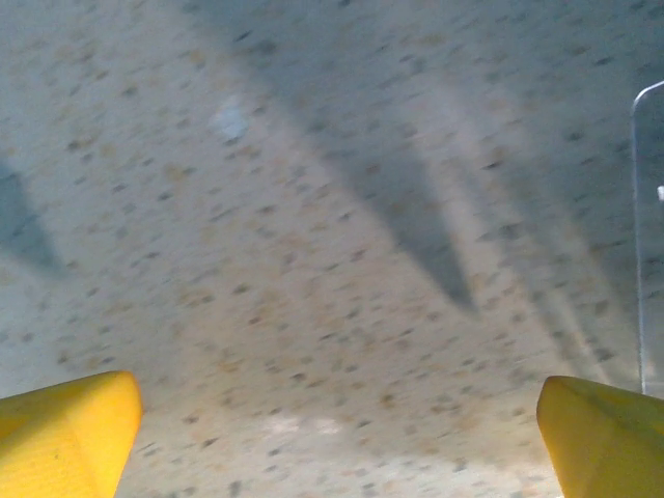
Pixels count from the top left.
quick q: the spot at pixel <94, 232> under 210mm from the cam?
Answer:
yes
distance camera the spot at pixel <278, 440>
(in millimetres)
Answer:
104mm
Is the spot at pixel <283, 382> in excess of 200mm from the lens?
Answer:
no
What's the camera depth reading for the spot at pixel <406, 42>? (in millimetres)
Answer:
95mm
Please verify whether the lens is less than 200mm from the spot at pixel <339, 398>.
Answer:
yes
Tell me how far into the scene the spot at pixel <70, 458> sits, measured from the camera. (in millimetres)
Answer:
71mm
